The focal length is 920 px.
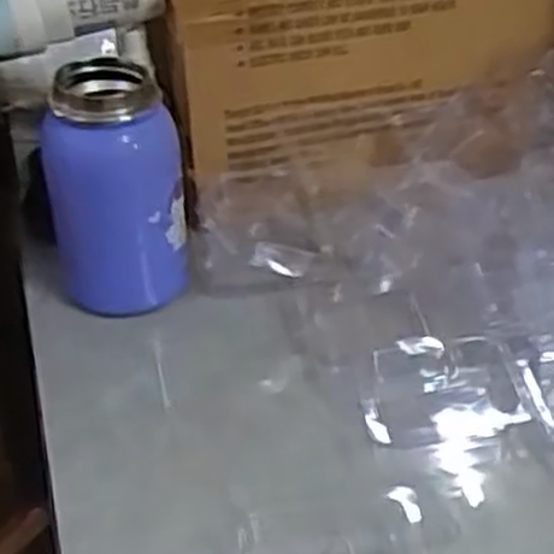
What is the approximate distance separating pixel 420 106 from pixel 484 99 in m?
0.049

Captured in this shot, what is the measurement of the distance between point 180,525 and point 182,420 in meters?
0.071

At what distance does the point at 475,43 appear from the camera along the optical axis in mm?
629

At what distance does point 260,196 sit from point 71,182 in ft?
0.421

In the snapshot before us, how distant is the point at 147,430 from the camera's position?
1.697ft

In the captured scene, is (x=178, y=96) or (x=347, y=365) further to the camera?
(x=178, y=96)

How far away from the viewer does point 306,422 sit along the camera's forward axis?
513 millimetres

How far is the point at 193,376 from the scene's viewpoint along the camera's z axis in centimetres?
54.7

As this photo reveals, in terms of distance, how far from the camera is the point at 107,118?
0.503m

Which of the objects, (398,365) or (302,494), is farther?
(398,365)

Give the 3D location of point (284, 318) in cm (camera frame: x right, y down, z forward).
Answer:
(0.6, 2.6, 58.0)

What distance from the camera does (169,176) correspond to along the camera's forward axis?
1.806 ft

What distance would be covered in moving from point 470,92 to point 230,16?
187mm

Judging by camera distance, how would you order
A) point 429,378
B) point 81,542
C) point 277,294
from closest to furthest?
point 81,542, point 429,378, point 277,294

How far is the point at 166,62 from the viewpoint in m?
0.601

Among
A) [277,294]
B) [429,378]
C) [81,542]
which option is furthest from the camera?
[277,294]

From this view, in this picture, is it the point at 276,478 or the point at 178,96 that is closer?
the point at 276,478

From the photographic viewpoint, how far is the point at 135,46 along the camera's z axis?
0.607 meters

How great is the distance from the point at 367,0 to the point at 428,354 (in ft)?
0.772

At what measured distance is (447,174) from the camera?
23.87 inches

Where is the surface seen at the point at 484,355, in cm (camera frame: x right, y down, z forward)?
(12.2, 4.7, 53.1)

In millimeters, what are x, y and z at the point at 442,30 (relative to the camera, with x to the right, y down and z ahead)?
(114, -171, 620)

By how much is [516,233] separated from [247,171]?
18.6cm
